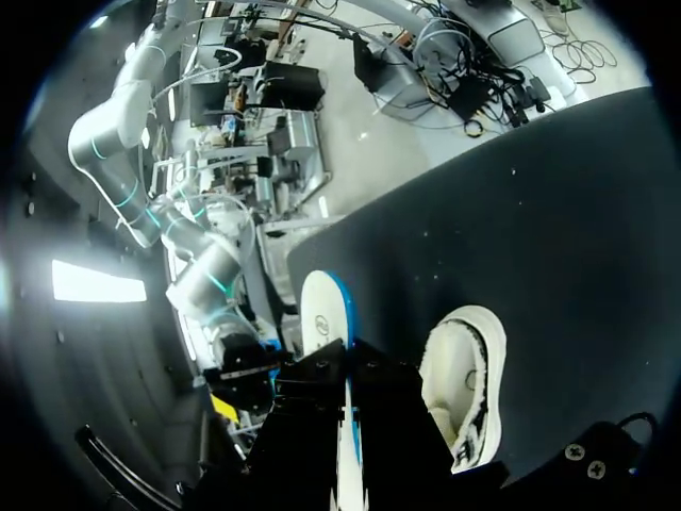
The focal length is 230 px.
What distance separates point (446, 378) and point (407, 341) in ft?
0.336

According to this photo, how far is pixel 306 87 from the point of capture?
1566mm

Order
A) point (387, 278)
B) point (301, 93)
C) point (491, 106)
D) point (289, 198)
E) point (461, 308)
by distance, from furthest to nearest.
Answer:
point (289, 198), point (301, 93), point (491, 106), point (387, 278), point (461, 308)

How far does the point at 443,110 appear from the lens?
77.0 centimetres

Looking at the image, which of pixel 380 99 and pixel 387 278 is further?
pixel 380 99

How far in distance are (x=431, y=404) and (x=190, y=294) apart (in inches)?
16.50

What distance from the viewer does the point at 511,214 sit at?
0.160 meters

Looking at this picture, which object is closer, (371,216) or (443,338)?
(443,338)

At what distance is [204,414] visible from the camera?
3274 mm

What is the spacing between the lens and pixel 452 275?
22.8cm

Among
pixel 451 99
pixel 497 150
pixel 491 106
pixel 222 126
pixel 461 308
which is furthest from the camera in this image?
pixel 222 126

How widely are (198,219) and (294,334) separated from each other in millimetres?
951

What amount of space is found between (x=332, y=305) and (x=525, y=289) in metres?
0.175

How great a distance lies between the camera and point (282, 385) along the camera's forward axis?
73 millimetres

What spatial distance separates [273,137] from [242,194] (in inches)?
83.26

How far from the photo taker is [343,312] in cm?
10.7

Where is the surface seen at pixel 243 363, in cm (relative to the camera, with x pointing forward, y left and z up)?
(26.4, 14.3, -14.0)

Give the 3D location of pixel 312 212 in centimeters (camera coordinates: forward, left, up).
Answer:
(220.3, 34.7, 49.2)

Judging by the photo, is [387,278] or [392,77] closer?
[387,278]

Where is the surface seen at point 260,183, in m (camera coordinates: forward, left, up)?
(2.991, 1.271, 1.142)

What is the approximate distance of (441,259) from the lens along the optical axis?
9.39 inches

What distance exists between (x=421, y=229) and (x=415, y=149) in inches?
40.14

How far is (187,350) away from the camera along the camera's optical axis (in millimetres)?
3773
